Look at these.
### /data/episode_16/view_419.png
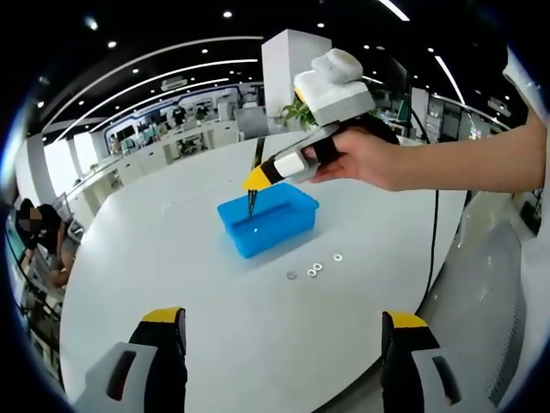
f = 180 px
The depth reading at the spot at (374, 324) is 0.19 meters.
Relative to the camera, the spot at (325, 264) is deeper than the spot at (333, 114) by 0.14 meters.
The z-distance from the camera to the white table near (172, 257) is 0.31 meters.
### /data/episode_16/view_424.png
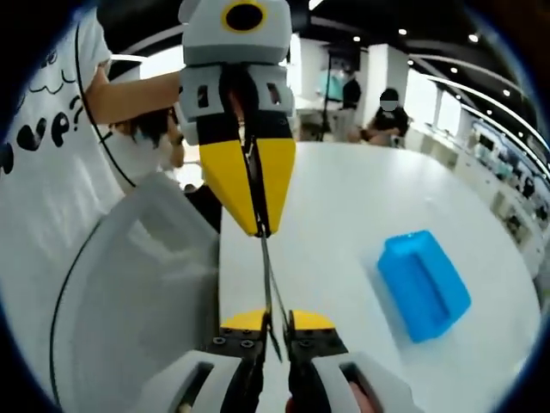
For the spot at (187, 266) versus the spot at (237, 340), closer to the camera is the spot at (237, 340).
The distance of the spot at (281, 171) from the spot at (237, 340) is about 0.08 meters.
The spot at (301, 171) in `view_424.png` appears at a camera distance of 0.50 meters.
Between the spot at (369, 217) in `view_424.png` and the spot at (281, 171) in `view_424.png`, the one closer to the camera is the spot at (281, 171) in `view_424.png`.
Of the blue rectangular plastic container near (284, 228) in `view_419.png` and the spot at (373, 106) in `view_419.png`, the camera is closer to the spot at (373, 106) in `view_419.png`.
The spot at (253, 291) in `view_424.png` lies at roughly 0.23 meters from the camera.
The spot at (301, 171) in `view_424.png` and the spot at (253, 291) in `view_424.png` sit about 0.37 meters from each other.
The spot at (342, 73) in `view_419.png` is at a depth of 0.12 meters.
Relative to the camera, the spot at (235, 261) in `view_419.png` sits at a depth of 0.30 meters.
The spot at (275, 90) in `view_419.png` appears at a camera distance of 2.66 meters.
